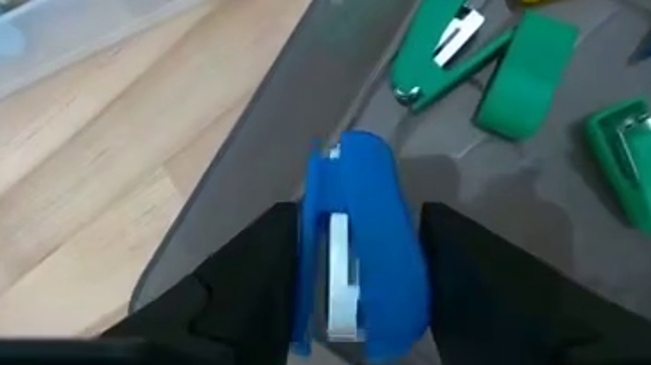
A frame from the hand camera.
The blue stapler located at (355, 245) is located 0.016 metres from the end effector's fingertips.
